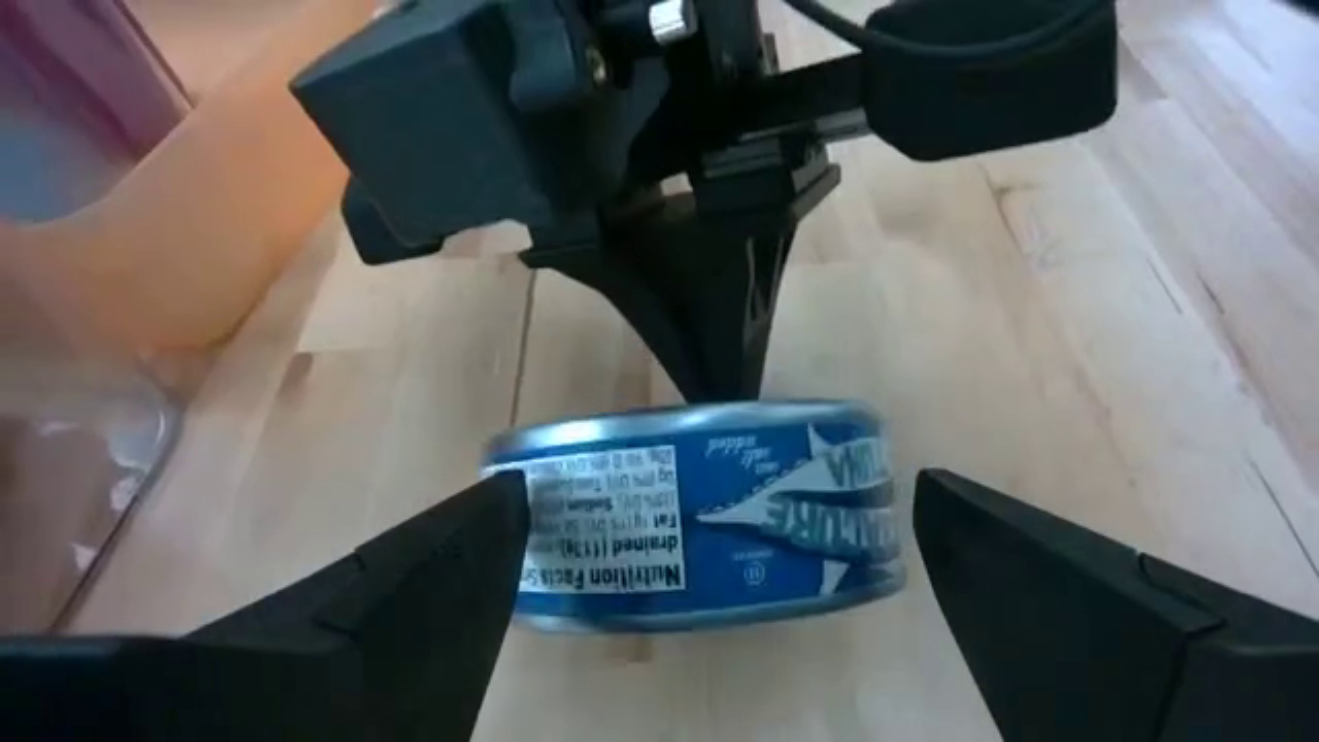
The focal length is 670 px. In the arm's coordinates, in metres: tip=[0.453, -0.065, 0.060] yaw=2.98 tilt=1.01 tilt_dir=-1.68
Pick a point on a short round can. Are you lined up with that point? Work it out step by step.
Short round can: at (712, 536)
Where the gripper would land if lowered vertically: (727, 493)
Offset right in the picture: about -0.002 m
Offset up in the picture: about -0.011 m
Picture right, in the arm's axes = (cos(yaw), sin(yaw)) = (cos(2.98), sin(2.98)) = (-0.987, 0.161)
Picture up, in the arm's axes = (-sin(yaw), cos(yaw)) = (-0.161, -0.987)
Move = offset right * picture right + offset up * picture up = -0.002 * (-0.987, 0.161) + (-0.011) * (-0.161, -0.987) = (0.004, 0.011) m
Goal = tip + move = (0.453, -0.065) + (0.004, 0.011) = (0.457, -0.054) m
Length of the move = sqrt(0.004^2 + 0.011^2) = 0.012 m
Lined up (within 0.02 m)? 0.012 < 0.02, so yes
